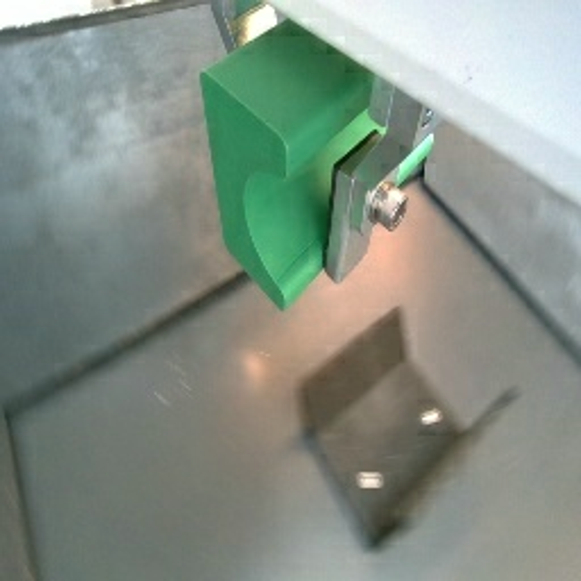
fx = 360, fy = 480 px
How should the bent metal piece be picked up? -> Grip it firmly by one of its upright flanges, taking care around the edges.
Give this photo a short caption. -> Green gripper above a metal bracket in a bin
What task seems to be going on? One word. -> Picking
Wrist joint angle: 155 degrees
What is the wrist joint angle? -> The wrist joint angle is 155 degrees.
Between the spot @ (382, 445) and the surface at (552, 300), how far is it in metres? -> 0.248 metres
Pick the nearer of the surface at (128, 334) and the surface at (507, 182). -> the surface at (128, 334)
